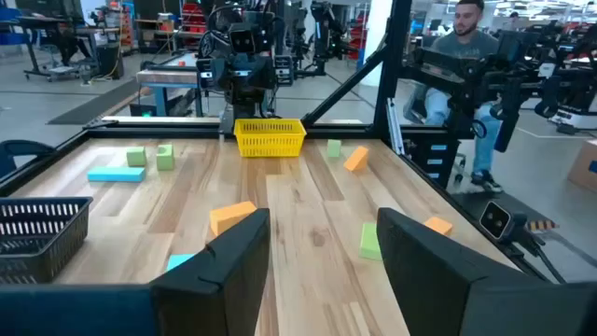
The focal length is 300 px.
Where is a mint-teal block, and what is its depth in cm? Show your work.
Position in the image: (103, 174)
Edge pixels: (88, 174), (144, 174)
Span in the image = 144 - 88 = 56 px
Physical span ~ 9.6 cm
Distance from the camera = focal length * physical span / span in the image = 300 * 9.6 / 56 = 51.4 cm
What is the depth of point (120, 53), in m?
4.401
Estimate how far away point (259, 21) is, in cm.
57.5
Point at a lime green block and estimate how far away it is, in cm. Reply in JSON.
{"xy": [369, 252], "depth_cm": 39.0}
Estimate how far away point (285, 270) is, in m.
0.365
